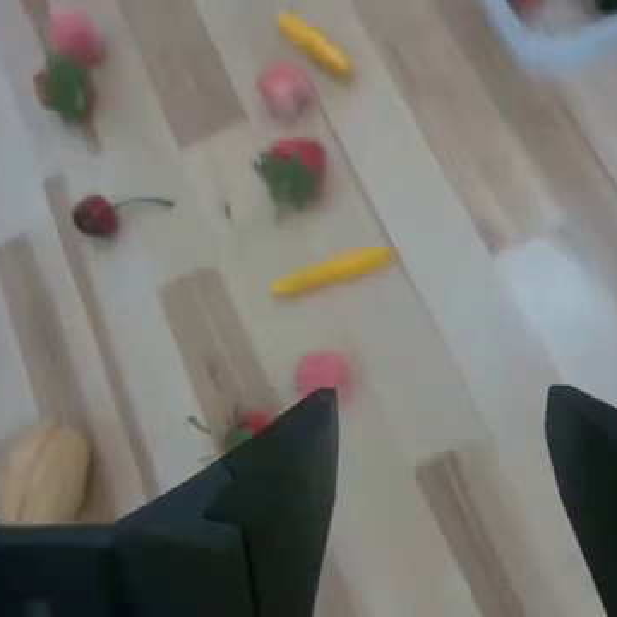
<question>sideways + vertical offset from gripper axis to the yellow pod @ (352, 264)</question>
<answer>left: 1.3 inches, down: 1.0 inches</answer>
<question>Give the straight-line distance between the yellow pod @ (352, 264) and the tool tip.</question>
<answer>7.8 inches</answer>
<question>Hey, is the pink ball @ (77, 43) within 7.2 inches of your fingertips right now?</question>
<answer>no</answer>
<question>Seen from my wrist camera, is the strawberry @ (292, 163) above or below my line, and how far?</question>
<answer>up: 1.0 inches</answer>
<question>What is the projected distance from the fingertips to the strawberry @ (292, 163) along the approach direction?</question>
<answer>8.1 inches</answer>
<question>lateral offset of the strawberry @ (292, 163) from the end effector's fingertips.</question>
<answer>left: 2.5 inches</answer>
